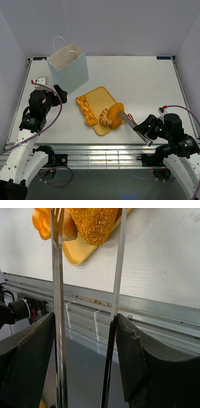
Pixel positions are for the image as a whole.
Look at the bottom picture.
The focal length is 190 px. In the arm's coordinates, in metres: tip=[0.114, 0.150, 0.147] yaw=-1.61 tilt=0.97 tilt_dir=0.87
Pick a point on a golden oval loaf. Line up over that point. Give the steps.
Golden oval loaf: at (93, 209)
Where the gripper would land: (170, 285)
Gap right in the image: about -0.078 m
Gap up in the image: about 0.089 m
Image right, in the arm's axes = (cos(yaw), sin(yaw)) = (cos(-1.61), sin(-1.61)) = (-0.039, -0.999)
Image up, in the arm's axes = (-sin(yaw), cos(yaw)) = (0.999, -0.039)
Move = gap right * image right + gap up * image up = -0.078 * (-0.039, -0.999) + 0.089 * (0.999, -0.039) = (0.092, 0.074) m
Target = tip + move = (0.114, 0.150) + (0.092, 0.074) = (0.206, 0.224) m
Distance to move = sqrt(0.092^2 + 0.074^2) = 0.118 m
Lined up to begin with (within 0.02 m)? 0.118 >= 0.02, so no
